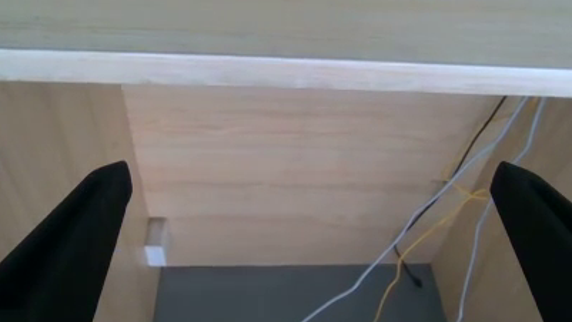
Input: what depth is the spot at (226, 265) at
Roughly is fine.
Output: 124 centimetres
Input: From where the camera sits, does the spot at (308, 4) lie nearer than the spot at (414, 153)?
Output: yes
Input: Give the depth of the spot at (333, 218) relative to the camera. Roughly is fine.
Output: 113 centimetres
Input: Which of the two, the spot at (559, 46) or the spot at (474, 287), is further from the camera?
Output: the spot at (474, 287)
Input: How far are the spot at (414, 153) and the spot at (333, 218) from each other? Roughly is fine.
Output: 26 centimetres
